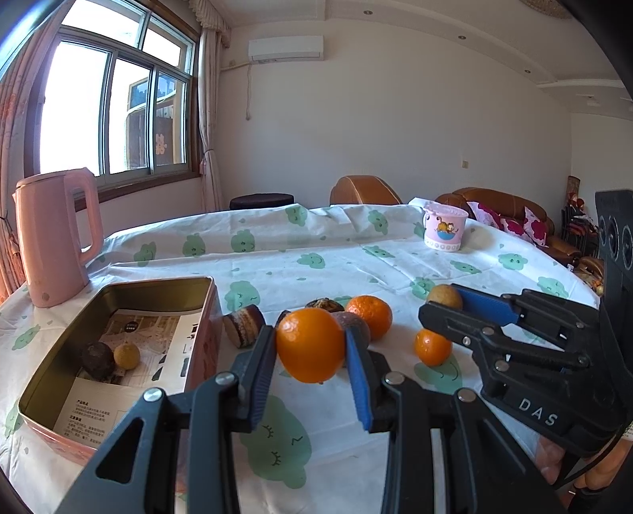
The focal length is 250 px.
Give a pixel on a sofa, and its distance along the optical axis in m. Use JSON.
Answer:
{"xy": [497, 203], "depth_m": 2.220}

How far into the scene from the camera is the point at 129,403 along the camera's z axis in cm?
12.1

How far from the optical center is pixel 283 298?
281 millimetres

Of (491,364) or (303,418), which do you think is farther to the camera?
(303,418)

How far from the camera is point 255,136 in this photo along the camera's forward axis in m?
2.268

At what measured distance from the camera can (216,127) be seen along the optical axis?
2.188 m

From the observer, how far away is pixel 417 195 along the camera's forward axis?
2.524 m

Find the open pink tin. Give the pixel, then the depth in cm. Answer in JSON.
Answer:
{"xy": [197, 282], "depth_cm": 23.1}

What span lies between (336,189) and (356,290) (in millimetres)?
1757

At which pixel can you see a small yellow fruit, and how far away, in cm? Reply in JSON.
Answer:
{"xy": [126, 356], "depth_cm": 14.7}

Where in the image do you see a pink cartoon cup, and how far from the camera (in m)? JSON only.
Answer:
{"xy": [444, 231], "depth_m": 0.444}

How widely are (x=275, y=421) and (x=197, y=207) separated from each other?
229.9 centimetres

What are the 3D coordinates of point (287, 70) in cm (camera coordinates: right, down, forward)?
(-28.1, -197.4, 201.0)

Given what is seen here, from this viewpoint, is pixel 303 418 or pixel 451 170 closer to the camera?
pixel 303 418

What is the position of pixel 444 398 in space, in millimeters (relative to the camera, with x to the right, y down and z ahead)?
(46, 49, 67)

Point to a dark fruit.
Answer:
(97, 359)

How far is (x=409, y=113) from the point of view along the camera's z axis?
7.144 ft

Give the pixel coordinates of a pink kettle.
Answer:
[54,241]

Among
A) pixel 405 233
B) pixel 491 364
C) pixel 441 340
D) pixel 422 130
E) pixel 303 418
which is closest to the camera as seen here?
pixel 491 364

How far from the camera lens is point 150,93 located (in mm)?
1199

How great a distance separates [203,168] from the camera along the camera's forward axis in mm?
2057

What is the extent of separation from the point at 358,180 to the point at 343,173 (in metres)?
0.993

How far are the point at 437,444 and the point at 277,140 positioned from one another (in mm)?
2604
